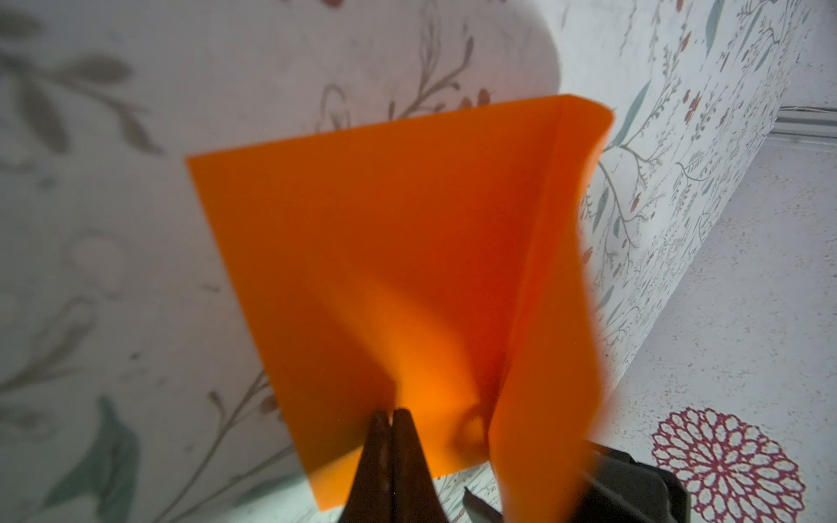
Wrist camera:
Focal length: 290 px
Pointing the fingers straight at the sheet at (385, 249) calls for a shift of 0.001 m to the left and 0.059 m up.
